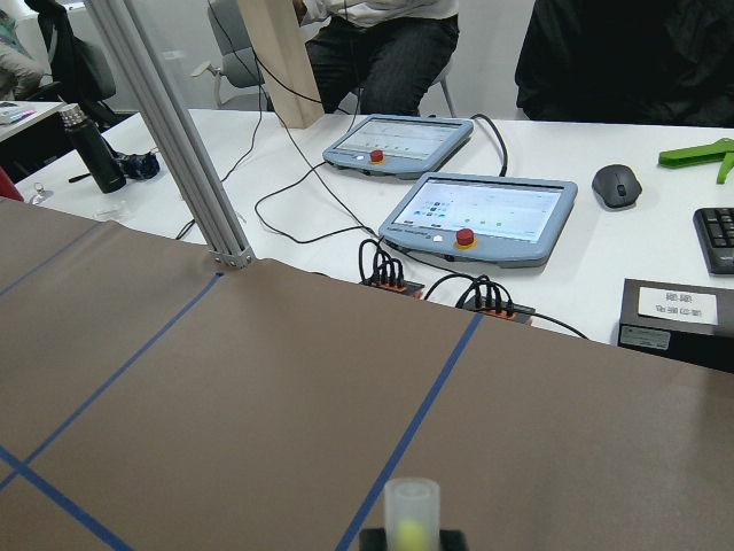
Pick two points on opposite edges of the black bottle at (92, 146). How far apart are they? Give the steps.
Actual size ≈ 6.8 cm
Opposite edges: (79, 154), (103, 140)
Size in the image = √((103 − 79)² + (154 − 140)²) = 28 px
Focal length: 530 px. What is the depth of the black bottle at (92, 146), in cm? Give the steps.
Depth = focal length × actual size / size in the image = 530 × 6.8 / 28 = 128.7 cm
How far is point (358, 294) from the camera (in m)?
0.711
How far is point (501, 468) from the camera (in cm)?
48.3
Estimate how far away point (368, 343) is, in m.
0.638
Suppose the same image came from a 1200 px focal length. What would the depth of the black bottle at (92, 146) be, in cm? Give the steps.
Depth = focal length × actual size / size in the image = 1200 × 6.8 / 28 = 291.4 cm
